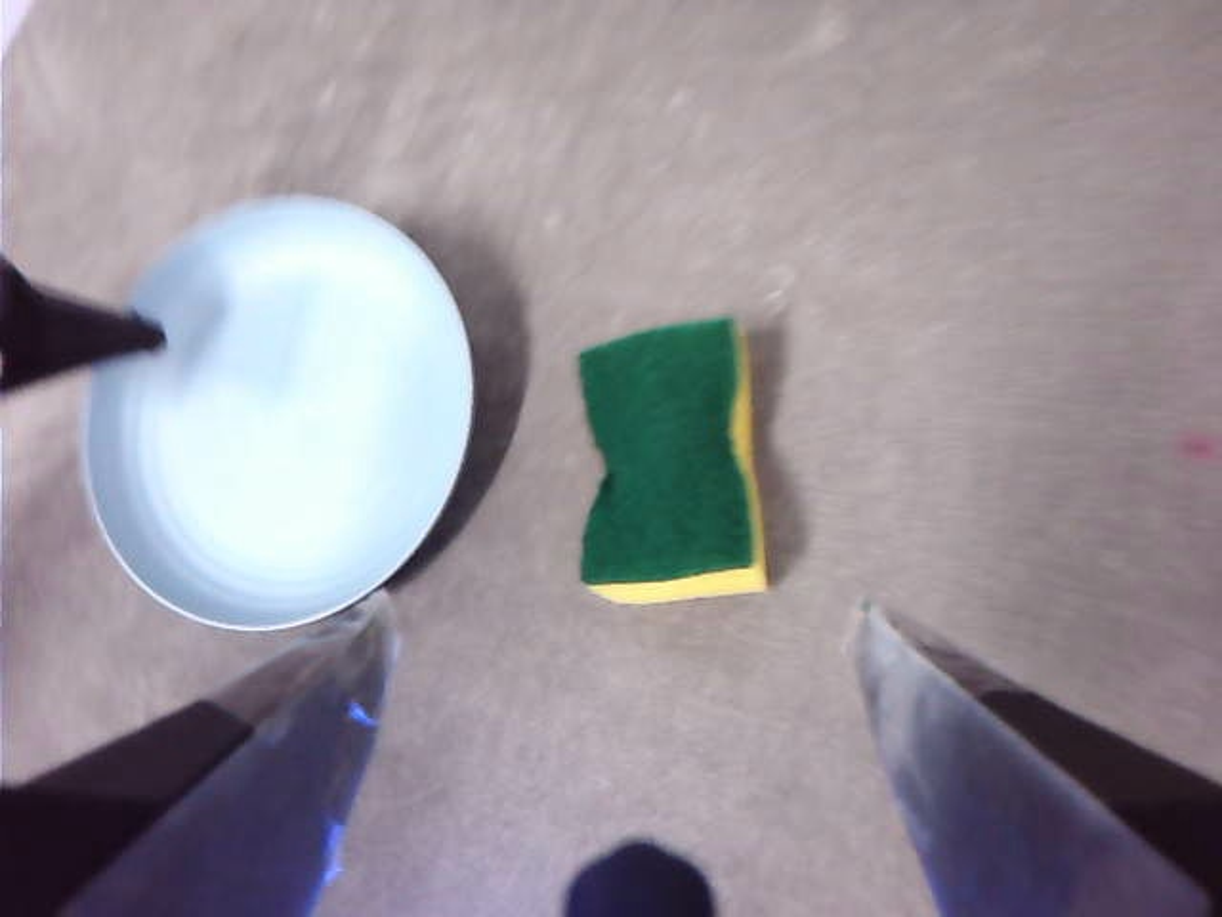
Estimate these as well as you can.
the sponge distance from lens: 30.6 cm
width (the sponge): 5.5 cm
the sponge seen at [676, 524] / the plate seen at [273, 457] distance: 24.0 cm
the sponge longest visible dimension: 10.4 cm
